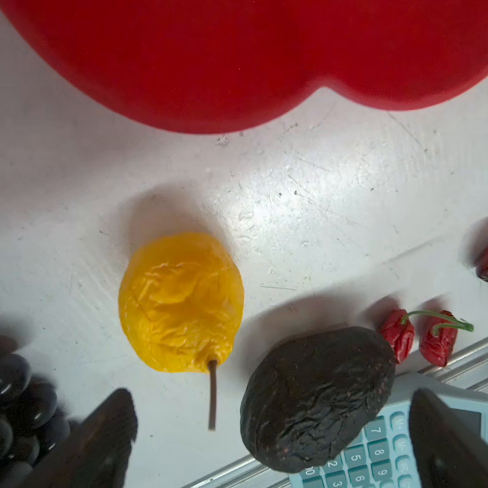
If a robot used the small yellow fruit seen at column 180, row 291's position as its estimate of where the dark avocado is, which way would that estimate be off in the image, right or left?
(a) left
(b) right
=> a
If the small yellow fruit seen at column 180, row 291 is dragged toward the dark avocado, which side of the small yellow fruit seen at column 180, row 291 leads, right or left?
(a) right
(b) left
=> a
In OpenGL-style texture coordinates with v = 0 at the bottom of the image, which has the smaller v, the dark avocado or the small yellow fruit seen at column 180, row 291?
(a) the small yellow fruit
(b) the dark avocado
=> b
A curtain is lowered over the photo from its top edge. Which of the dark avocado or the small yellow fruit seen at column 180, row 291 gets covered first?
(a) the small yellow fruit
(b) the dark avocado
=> a
